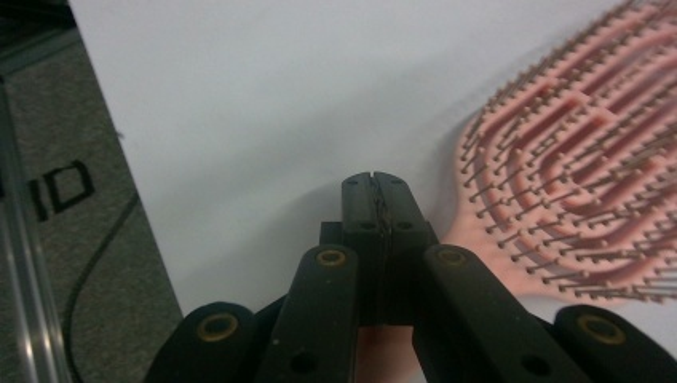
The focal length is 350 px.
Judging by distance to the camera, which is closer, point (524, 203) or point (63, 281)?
point (524, 203)

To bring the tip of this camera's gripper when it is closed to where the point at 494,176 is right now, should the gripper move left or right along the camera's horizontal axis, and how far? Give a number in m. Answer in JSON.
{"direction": "right", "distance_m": 0.042}

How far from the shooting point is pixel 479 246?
11.1 centimetres

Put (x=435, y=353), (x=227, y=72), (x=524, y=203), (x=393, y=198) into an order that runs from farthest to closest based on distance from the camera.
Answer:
(x=227, y=72) → (x=524, y=203) → (x=393, y=198) → (x=435, y=353)

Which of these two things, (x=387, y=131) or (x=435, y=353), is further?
(x=387, y=131)

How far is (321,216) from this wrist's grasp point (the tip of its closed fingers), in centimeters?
1.7

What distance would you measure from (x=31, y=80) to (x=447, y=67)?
46.52 inches

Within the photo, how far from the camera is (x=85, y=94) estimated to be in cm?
88.7

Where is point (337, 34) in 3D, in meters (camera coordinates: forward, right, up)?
(0.136, 0.000, 0.062)

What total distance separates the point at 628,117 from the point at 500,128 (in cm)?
4.3

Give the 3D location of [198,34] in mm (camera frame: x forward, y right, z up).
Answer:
(142, -57, 65)

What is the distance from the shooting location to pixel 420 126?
0.123 m

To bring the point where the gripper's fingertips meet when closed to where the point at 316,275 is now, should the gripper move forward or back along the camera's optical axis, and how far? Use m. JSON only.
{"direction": "back", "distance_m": 0.046}

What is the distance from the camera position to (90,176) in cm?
82.8

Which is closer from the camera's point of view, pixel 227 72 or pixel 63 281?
pixel 227 72

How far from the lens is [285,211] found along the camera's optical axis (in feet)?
0.389

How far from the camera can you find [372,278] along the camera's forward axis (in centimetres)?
7.9

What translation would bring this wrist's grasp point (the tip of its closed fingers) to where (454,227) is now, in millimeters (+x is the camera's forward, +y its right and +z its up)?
(1, 28, -5)

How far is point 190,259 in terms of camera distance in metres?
0.117

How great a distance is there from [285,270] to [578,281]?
0.301ft

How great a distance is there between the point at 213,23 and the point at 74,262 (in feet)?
2.844

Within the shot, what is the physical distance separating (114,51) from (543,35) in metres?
0.172

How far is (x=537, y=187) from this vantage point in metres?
0.114

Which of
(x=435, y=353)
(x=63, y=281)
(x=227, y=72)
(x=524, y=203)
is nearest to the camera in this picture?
(x=435, y=353)

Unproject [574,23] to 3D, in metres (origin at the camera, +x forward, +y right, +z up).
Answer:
(0.129, 0.090, 0.063)

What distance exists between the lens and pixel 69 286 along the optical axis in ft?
2.504

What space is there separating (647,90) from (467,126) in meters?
0.064
